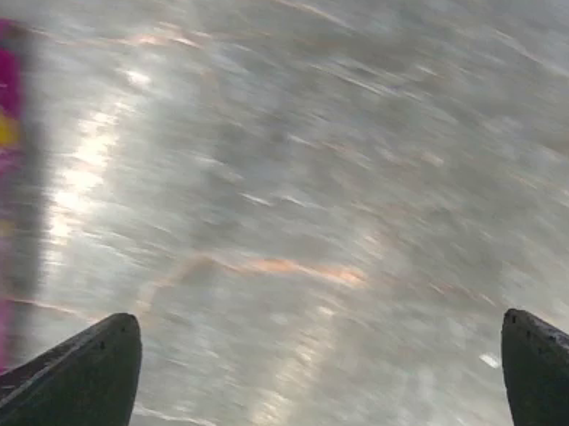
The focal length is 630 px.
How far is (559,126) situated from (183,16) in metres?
0.17

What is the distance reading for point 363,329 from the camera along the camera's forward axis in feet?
0.96

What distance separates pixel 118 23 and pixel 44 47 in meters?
0.03

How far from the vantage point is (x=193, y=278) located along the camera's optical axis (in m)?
0.28

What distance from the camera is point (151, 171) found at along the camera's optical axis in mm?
269

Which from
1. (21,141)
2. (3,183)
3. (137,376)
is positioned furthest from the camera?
(21,141)

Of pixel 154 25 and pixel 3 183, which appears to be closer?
pixel 3 183

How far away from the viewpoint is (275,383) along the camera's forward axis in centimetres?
29.3

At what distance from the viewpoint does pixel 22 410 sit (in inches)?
3.64

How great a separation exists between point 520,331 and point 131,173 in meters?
0.18

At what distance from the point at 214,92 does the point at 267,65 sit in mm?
25

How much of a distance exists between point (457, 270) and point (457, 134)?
6.4cm

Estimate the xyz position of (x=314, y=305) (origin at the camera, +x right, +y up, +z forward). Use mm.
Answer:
(14, -43, 287)

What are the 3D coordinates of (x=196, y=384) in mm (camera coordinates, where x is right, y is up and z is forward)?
(-40, -80, 290)

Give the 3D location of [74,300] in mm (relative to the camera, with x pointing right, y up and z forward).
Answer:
(-91, -38, 276)

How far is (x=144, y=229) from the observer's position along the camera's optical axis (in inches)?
10.75

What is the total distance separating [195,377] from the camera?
28.9cm

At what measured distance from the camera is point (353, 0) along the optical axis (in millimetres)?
262

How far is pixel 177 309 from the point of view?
282 mm

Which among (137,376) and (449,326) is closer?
(137,376)

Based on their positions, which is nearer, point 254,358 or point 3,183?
point 3,183

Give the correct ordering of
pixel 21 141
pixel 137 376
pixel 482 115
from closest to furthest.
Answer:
pixel 137 376
pixel 21 141
pixel 482 115

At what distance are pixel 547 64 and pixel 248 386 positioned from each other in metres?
0.20
